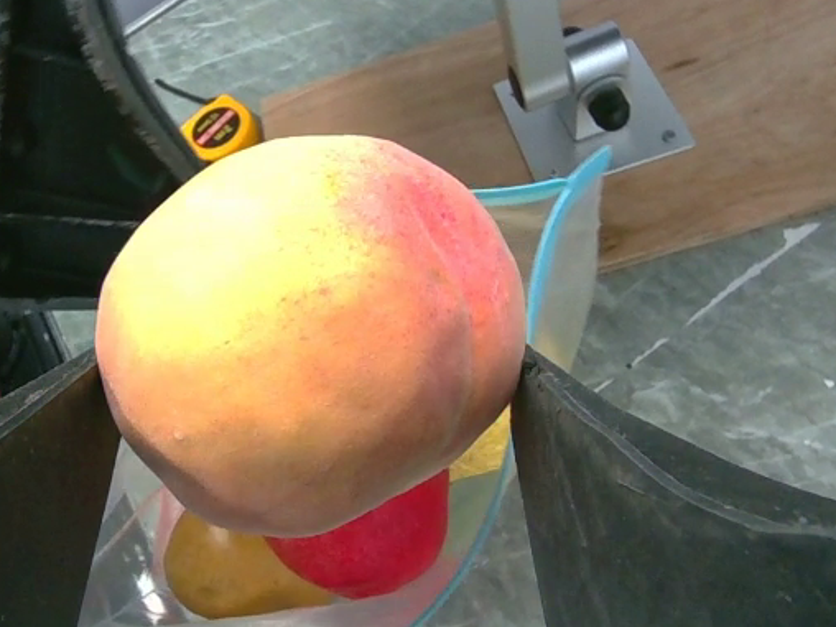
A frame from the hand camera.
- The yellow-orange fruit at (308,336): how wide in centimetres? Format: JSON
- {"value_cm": 7.2}
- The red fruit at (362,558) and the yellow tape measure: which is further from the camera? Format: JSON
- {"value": "yellow tape measure"}
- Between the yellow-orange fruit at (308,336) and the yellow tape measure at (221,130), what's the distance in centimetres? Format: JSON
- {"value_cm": 46.7}
